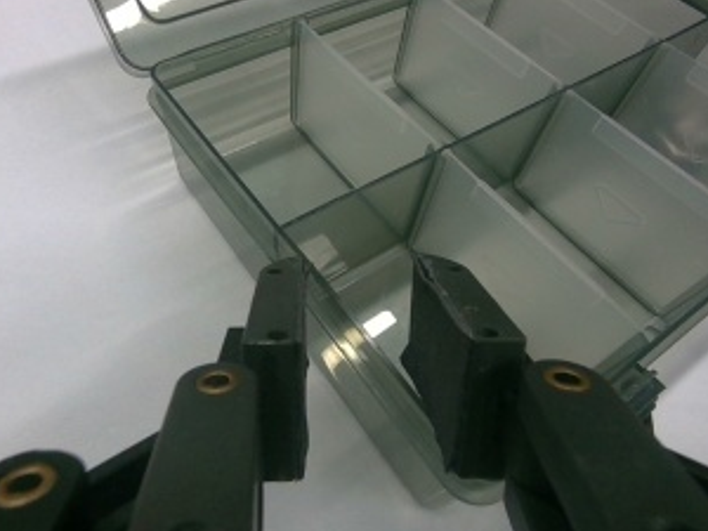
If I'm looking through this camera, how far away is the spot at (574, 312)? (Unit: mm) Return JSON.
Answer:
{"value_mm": 117}
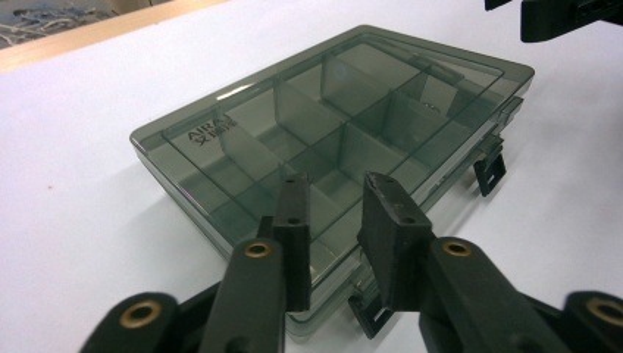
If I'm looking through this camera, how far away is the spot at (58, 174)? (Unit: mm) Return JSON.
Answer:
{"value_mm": 207}
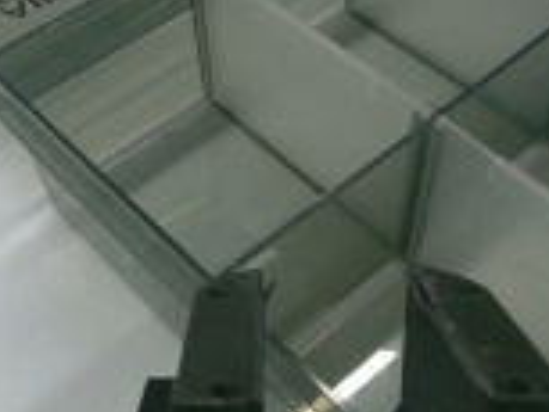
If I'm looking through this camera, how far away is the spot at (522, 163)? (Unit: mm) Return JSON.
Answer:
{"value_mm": 177}
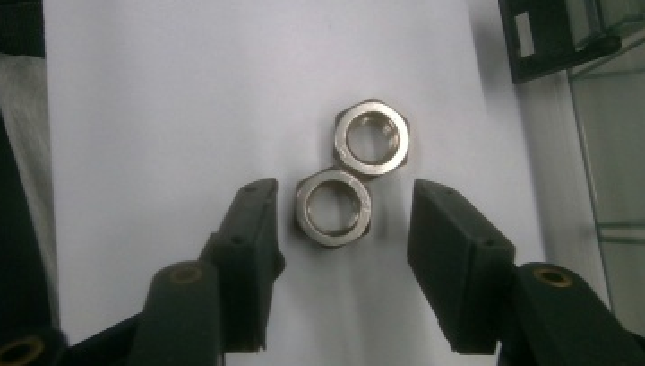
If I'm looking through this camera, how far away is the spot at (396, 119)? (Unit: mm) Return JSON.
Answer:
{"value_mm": 107}
